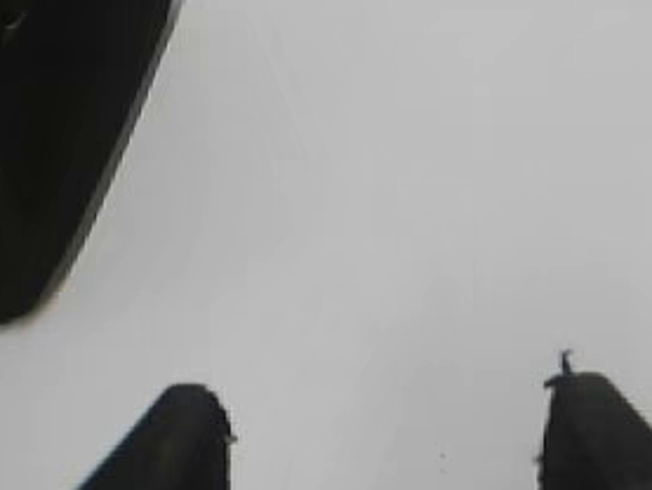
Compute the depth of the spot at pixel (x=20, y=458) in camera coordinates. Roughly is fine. Approximately 37 centimeters.
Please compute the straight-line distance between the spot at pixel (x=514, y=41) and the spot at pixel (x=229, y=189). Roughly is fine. Approximately 13 centimeters.
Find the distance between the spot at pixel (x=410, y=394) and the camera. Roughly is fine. Approximately 38 centimeters.
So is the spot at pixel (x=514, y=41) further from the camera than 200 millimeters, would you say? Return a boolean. True
